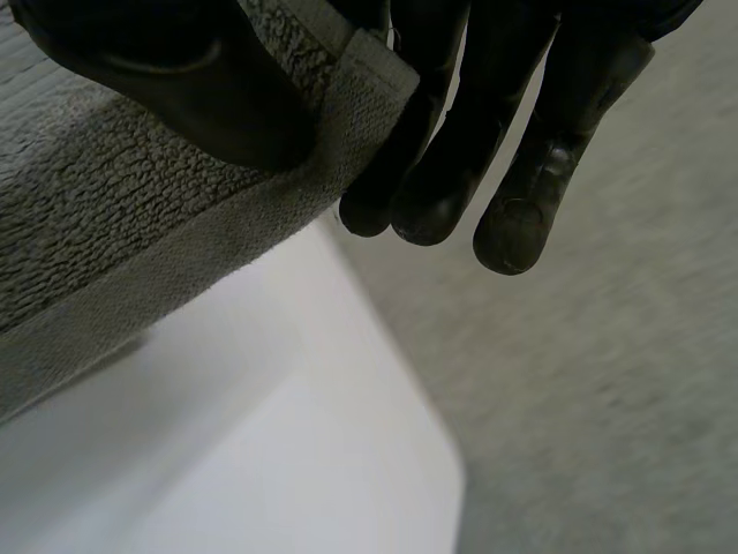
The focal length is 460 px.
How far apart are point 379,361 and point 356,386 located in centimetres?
8.1

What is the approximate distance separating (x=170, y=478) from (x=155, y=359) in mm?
72

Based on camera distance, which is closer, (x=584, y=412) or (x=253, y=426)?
(x=253, y=426)

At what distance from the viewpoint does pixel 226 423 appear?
0.31 m

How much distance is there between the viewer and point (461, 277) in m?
0.57

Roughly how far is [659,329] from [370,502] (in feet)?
1.22

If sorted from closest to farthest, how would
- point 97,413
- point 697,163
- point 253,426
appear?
point 97,413, point 253,426, point 697,163

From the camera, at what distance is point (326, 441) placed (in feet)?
1.27

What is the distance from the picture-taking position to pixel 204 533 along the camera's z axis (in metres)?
0.26

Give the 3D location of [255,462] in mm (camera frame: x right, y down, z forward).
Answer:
(-75, 130, 311)

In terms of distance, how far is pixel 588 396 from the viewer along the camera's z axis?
0.55 meters

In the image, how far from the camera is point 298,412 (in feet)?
1.23

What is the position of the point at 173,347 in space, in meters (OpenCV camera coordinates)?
(-0.128, 0.050, 0.303)

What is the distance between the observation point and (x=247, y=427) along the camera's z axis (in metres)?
0.32

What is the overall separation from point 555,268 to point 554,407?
0.18 metres

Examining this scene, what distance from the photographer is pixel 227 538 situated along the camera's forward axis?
0.27 m

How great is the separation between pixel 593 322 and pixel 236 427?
0.42 m

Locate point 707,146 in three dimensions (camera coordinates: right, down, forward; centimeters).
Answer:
(35.0, -13.0, 46.0)

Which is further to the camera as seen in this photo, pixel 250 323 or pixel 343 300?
pixel 343 300

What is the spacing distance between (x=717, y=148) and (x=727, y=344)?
211 millimetres

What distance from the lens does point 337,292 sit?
0.55 m

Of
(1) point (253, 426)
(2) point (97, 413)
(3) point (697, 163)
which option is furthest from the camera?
(3) point (697, 163)
